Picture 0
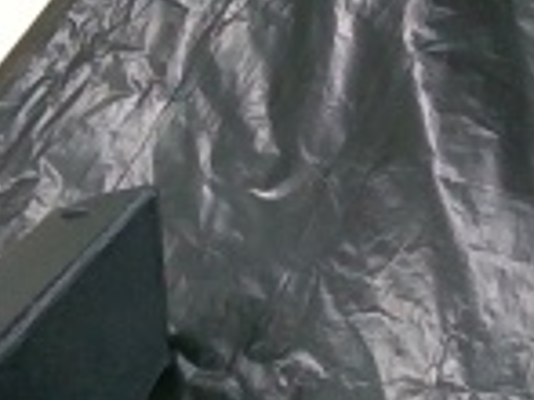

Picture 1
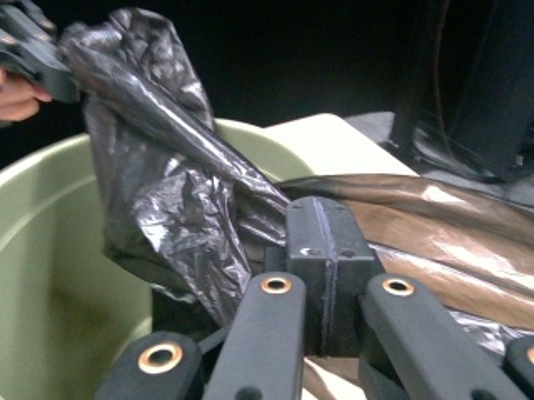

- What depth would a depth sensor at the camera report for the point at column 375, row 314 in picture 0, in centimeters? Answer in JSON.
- {"answer_cm": 10.7}
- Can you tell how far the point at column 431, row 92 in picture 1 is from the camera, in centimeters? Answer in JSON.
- {"answer_cm": 154.5}
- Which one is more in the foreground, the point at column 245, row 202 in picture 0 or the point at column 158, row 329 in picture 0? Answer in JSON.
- {"answer": "point at column 158, row 329 in picture 0"}
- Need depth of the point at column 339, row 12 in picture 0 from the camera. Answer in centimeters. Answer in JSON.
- {"answer_cm": 12.6}
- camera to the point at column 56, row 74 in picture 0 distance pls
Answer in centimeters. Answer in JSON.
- {"answer_cm": 12.9}
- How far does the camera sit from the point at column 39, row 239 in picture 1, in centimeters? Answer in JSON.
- {"answer_cm": 25.3}
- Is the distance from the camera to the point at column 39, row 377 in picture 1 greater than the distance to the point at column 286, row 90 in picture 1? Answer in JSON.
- {"answer": false}
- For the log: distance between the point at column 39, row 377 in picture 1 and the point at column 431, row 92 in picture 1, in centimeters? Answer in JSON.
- {"answer_cm": 166.9}
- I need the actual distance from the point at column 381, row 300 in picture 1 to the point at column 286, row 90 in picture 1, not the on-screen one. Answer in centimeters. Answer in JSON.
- {"answer_cm": 141.7}
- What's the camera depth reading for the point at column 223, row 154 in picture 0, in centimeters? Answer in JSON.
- {"answer_cm": 12.0}
